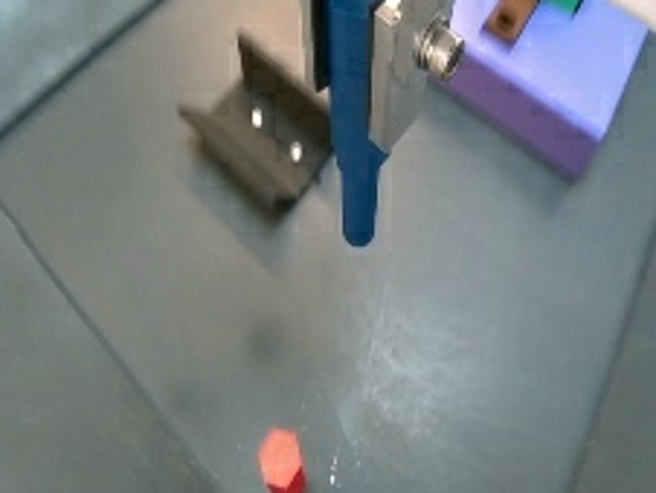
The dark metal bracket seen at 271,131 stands 4.2 cm high.
